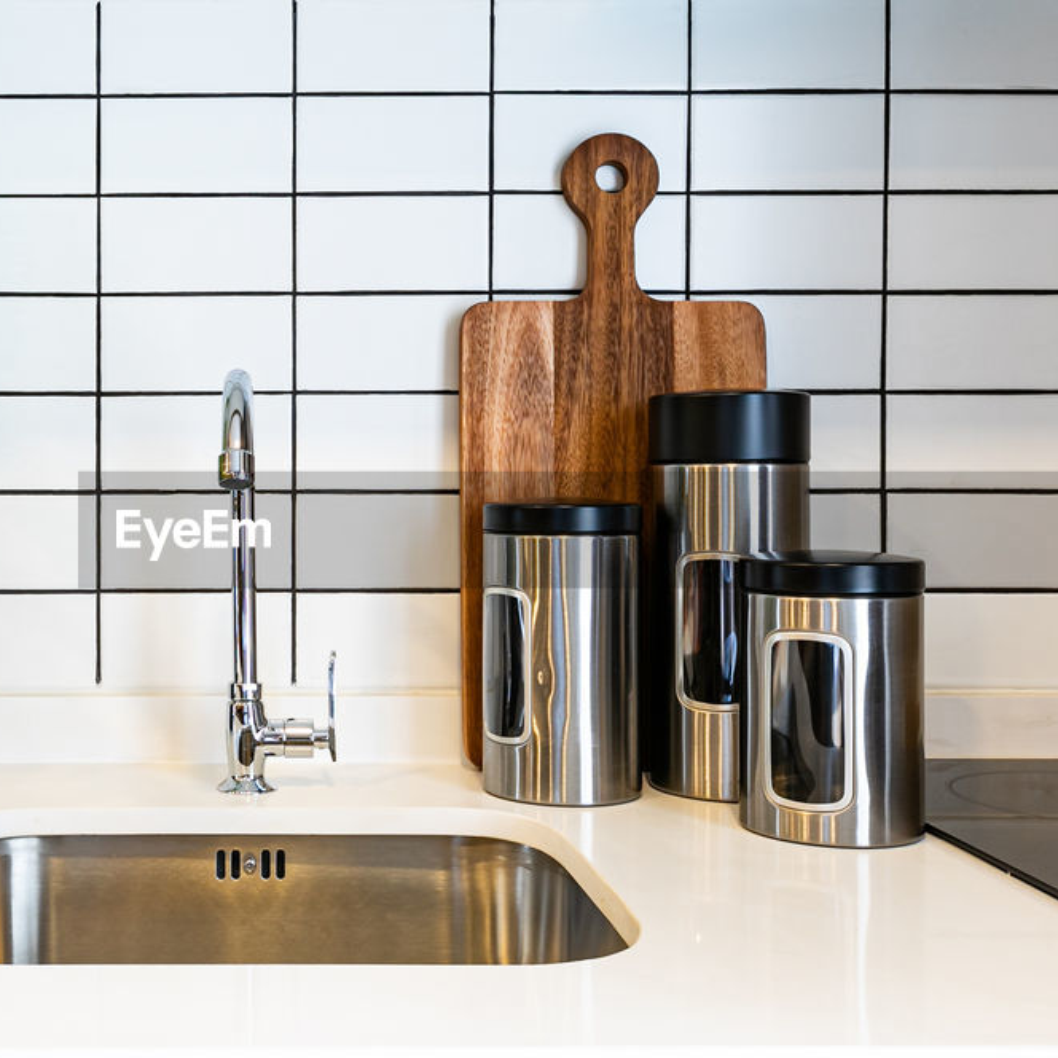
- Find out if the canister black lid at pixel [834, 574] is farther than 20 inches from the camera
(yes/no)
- yes
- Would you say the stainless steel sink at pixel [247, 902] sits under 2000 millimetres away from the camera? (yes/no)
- yes
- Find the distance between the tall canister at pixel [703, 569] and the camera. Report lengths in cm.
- 90 centimetres
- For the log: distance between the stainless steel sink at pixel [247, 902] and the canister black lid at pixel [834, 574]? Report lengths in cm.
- 42 centimetres
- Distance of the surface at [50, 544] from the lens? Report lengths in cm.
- 101 centimetres
